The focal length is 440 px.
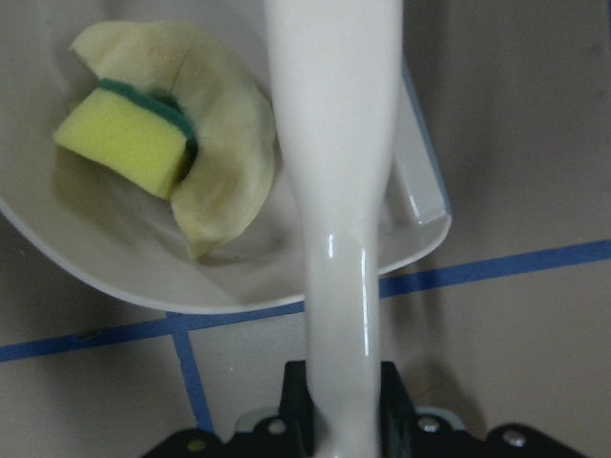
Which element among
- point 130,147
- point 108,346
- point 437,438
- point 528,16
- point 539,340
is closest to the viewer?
point 437,438

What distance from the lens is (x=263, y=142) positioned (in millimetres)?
178

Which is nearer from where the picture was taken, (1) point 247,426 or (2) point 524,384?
(1) point 247,426

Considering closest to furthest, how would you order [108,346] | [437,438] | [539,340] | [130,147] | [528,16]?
[437,438] < [130,147] < [528,16] < [539,340] < [108,346]

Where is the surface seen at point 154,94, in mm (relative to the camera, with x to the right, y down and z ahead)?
(-62, -52, 175)

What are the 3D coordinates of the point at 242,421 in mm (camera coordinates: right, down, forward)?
(-18, 52, 117)

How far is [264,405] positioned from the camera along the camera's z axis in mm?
251

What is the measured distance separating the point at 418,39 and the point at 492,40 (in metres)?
0.033

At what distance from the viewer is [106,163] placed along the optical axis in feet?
0.561

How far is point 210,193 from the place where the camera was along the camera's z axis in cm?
17.9

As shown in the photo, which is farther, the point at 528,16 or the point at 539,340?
the point at 539,340

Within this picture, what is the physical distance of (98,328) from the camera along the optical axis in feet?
0.828

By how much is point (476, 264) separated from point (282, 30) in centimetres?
15.6

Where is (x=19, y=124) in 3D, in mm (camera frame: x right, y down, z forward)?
(-115, -40, 173)

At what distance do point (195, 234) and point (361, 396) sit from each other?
3.77 inches

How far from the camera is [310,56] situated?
0.390 ft

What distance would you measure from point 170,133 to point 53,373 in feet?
0.597

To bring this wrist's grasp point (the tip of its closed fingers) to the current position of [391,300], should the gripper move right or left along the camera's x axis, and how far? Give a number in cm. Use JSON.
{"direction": "right", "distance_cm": 3.1}

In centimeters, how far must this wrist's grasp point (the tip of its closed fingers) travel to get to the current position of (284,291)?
5.6

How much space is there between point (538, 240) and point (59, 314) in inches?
10.35

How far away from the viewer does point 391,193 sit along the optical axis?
217 mm

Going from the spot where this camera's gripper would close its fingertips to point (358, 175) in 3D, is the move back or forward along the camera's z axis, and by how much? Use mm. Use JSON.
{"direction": "back", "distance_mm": 37}

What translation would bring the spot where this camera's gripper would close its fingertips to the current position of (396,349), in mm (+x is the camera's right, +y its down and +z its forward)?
(35, 6, 77)

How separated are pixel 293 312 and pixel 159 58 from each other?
0.139 m

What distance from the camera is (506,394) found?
0.235m

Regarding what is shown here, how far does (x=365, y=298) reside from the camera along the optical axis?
12.5 centimetres
